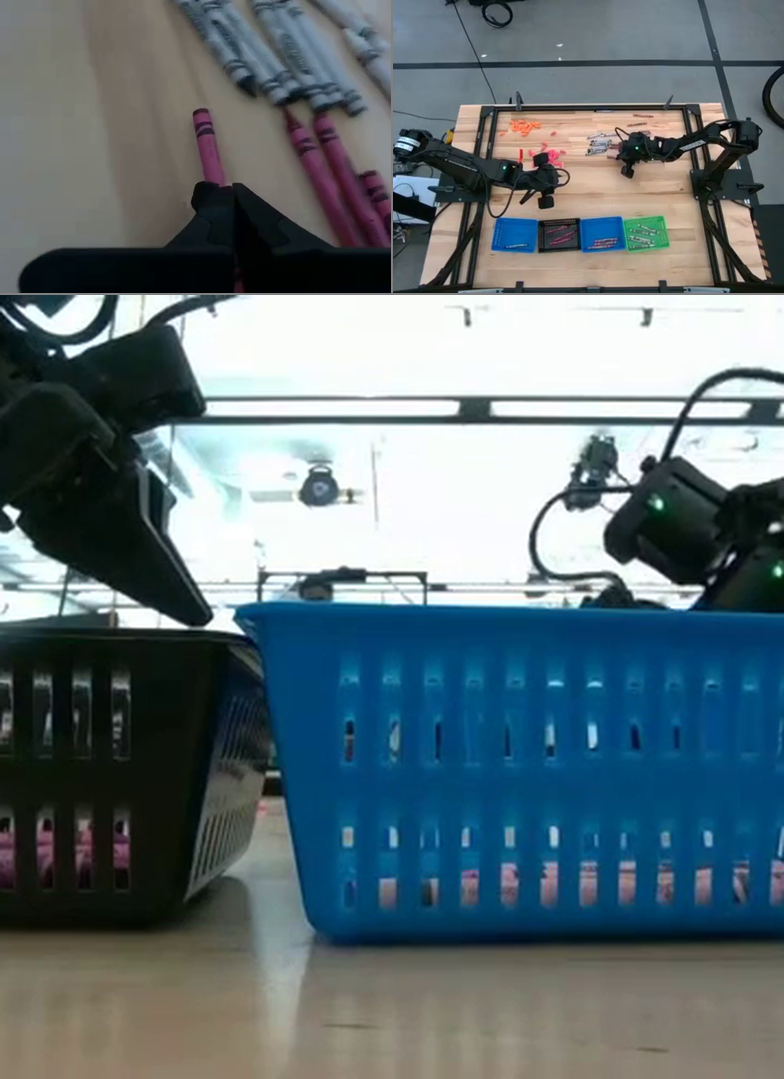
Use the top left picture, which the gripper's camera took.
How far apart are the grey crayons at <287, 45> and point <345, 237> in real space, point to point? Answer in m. ~0.098 m
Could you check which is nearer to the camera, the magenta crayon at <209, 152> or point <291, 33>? the magenta crayon at <209, 152>
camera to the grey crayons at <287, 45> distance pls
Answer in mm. ~139 mm
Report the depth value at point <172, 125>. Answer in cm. ~12.8 cm
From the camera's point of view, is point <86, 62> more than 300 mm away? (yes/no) no
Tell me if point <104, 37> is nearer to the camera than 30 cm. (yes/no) yes
